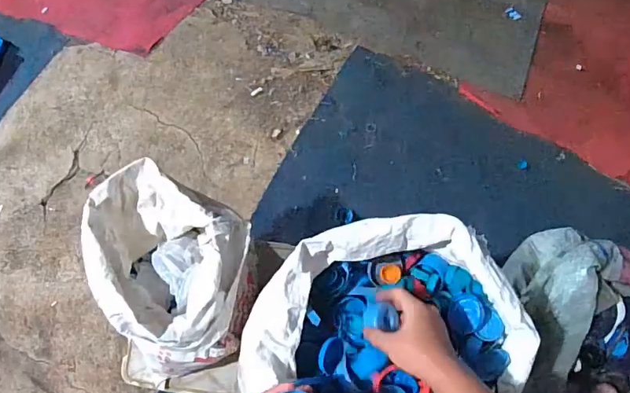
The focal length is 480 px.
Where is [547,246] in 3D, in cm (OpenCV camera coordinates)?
(44.4, 8.4, 84.4)

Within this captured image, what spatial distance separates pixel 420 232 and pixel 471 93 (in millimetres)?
1287

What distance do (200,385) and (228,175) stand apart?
2.465 feet

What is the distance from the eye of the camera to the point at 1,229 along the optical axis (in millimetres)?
1606

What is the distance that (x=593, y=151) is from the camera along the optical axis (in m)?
1.66

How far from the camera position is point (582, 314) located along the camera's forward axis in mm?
723

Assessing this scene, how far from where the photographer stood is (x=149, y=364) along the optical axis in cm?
106.9

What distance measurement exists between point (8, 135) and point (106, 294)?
1451 millimetres

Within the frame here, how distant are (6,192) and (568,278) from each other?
6.316 ft

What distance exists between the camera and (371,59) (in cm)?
183.0

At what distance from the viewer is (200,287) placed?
756 mm

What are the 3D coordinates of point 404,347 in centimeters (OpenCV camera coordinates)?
(11.0, 18.3, 56.3)

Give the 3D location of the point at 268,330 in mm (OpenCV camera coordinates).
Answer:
(-60, 169, 597)

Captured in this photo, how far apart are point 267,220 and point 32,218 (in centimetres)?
93.6

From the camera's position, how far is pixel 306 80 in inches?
69.78

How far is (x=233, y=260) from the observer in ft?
2.69

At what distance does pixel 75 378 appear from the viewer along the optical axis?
1400 millimetres

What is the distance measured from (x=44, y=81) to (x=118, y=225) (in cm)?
135.5
